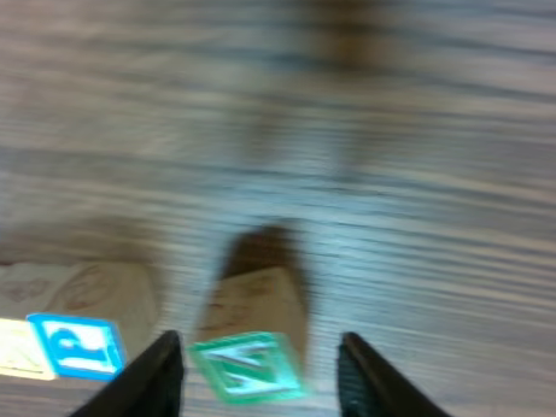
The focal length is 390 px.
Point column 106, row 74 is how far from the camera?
Its depth is about 4.3 in.
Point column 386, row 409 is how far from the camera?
Its depth is about 2.4 in.
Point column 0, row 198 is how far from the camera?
Its depth is about 5.4 in.
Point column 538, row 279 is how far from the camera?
Its depth is about 4.9 in.
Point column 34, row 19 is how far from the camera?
Its depth is about 4.1 in.
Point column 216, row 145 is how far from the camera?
Its depth is about 4.6 in.
